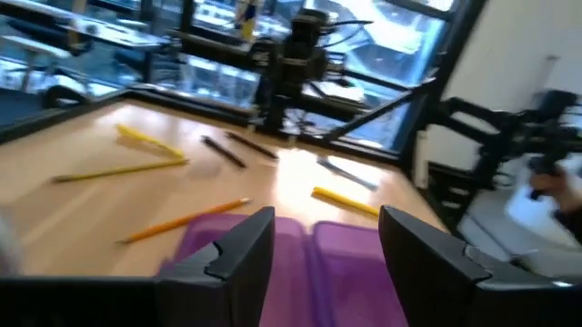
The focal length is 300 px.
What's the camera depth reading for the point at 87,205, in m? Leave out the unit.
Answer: 0.345
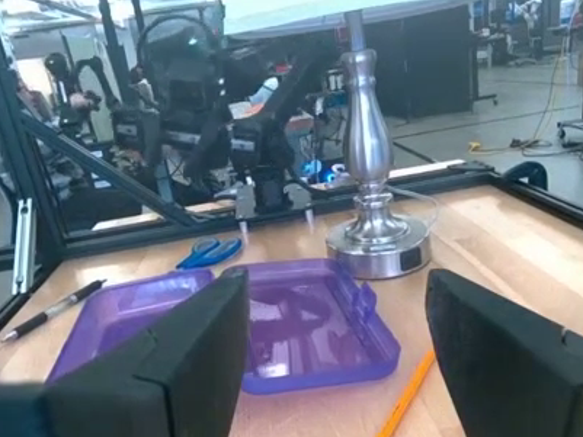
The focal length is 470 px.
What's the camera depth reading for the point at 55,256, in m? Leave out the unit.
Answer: 0.746
